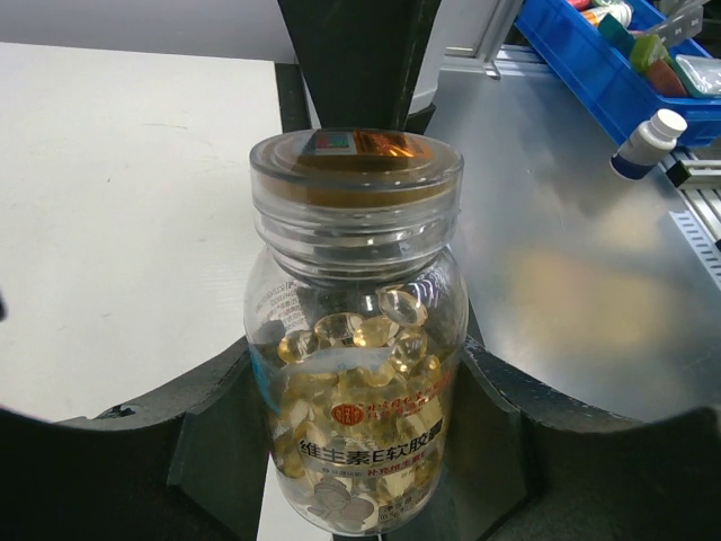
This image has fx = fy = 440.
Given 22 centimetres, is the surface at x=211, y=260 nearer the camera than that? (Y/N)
N
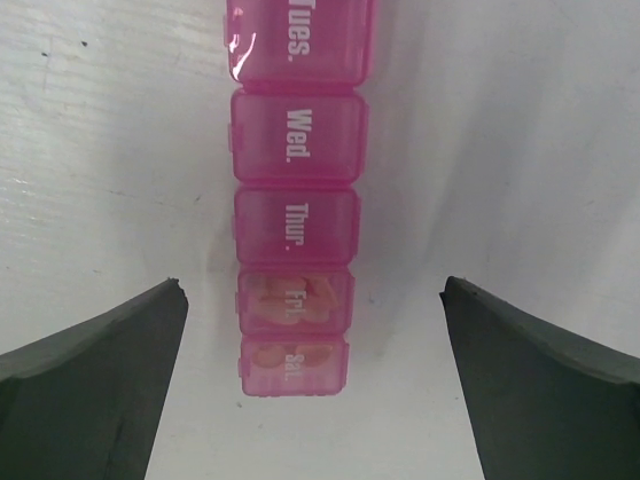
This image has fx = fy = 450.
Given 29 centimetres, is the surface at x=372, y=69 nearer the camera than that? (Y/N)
Y
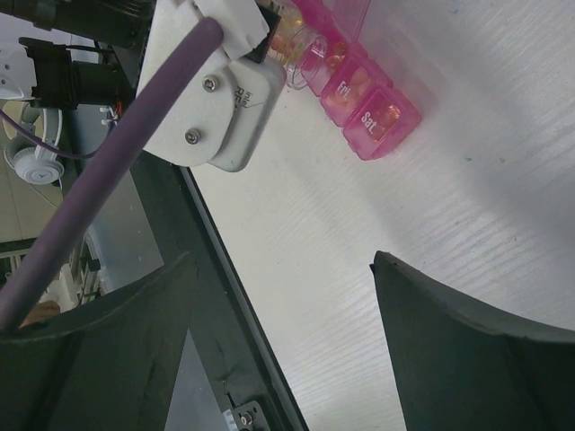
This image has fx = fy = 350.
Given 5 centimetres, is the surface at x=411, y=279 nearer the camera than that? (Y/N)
N
